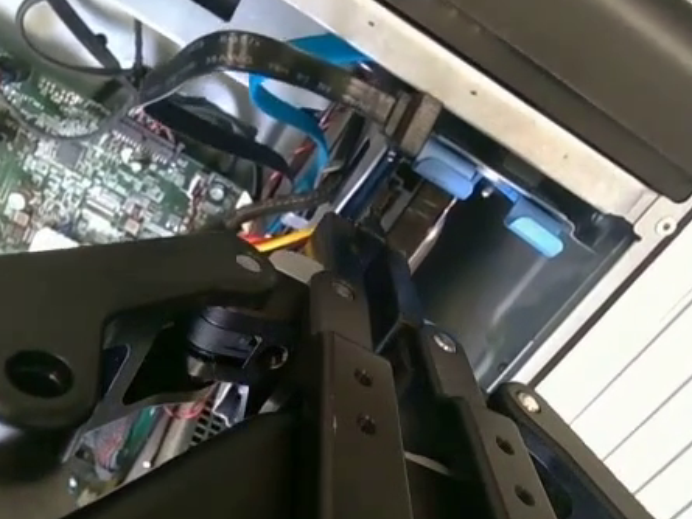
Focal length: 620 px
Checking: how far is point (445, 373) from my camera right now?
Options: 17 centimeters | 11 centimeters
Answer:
11 centimeters
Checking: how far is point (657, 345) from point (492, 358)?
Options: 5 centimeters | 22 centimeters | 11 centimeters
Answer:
22 centimeters
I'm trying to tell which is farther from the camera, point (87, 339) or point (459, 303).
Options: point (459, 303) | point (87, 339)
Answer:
point (459, 303)
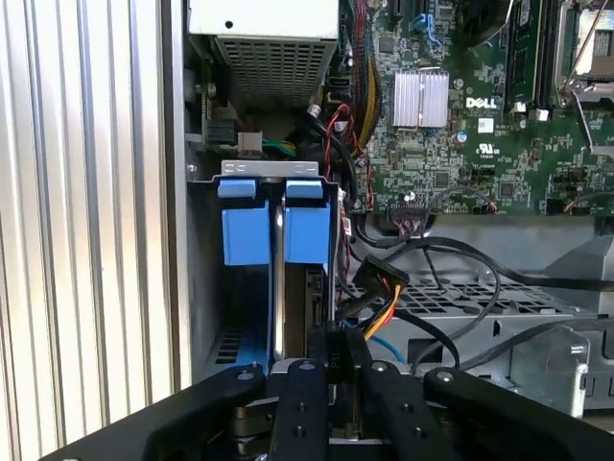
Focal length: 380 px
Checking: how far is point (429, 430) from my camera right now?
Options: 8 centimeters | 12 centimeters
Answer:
8 centimeters
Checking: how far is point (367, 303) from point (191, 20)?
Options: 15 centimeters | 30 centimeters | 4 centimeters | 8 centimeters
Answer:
15 centimeters
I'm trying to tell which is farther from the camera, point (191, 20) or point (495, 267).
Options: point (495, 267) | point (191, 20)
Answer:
point (495, 267)
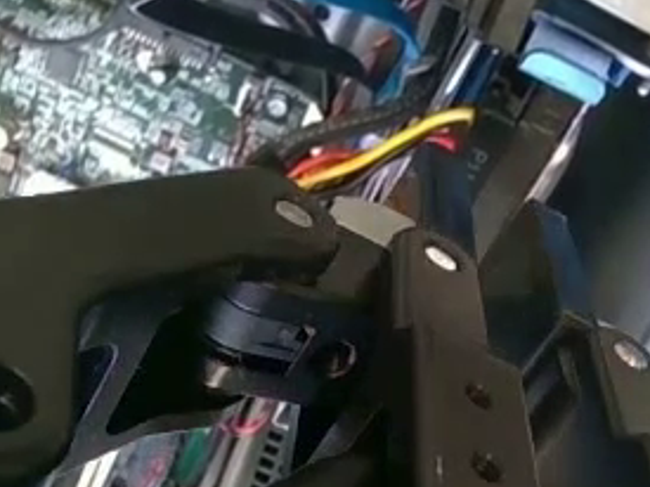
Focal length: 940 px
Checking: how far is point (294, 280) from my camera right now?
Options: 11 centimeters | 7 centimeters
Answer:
11 centimeters
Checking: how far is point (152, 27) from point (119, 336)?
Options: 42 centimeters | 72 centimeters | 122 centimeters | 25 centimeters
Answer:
25 centimeters
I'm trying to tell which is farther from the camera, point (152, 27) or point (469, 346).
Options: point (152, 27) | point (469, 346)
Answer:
point (152, 27)
